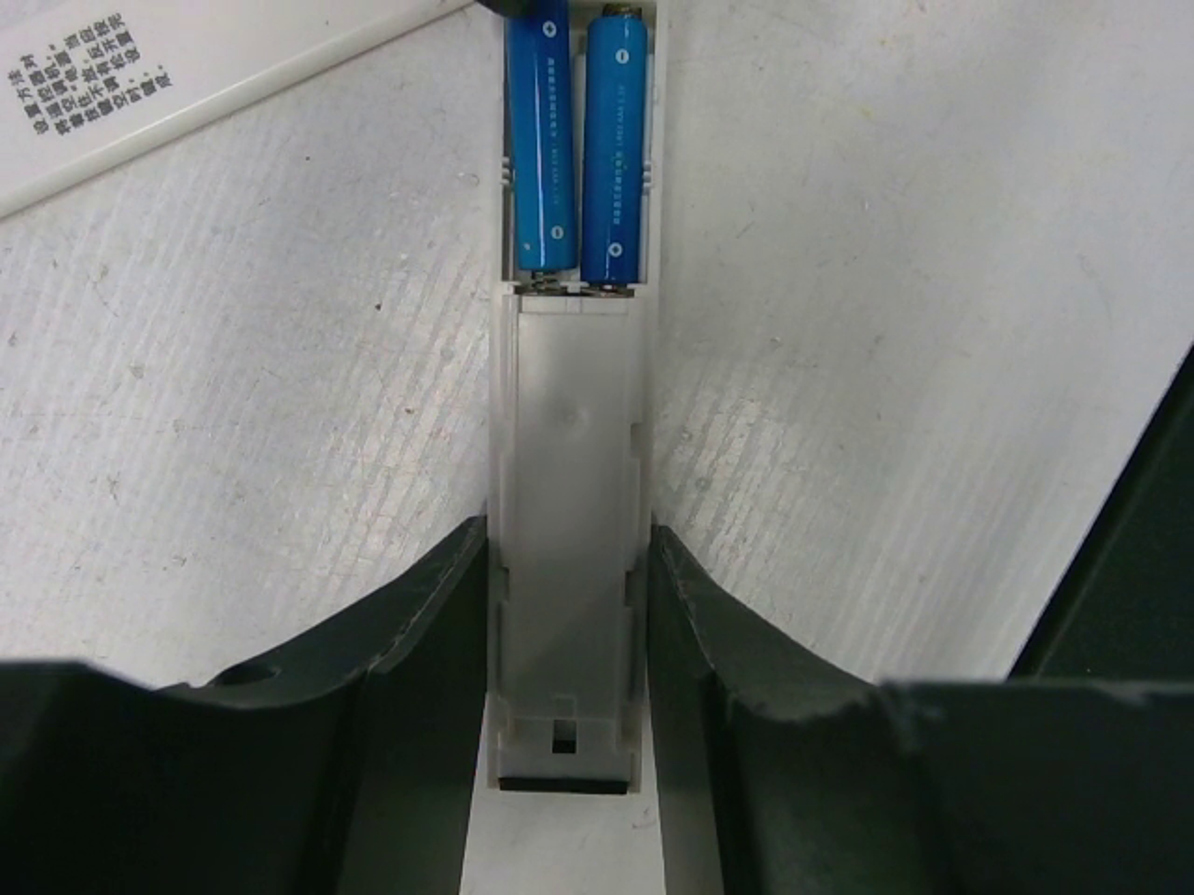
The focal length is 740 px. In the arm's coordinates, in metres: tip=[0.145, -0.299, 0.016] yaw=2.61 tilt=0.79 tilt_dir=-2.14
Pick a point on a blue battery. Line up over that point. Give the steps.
Blue battery: pixel (536, 56)
Going straight down, the gripper lands at: (568, 540)
Gap right in the picture ≈ -0.005 m
Gap up in the picture ≈ 0.083 m
Picture right, in the arm's axes = (cos(yaw), sin(yaw)) = (cos(2.61), sin(2.61)) = (-0.862, 0.507)
Picture up, in the arm's axes = (-sin(yaw), cos(yaw)) = (-0.507, -0.862)
Move = gap right * picture right + gap up * picture up = -0.005 * (-0.862, 0.507) + 0.083 * (-0.507, -0.862) = (-0.038, -0.074) m
New position = tip + move = (0.145, -0.299) + (-0.038, -0.074) = (0.107, -0.373) m
Length of the move = sqrt((-0.038)^2 + (-0.074)^2) = 0.083 m
Lined up already (within 0.02 m)? 0.083 >= 0.02, so no
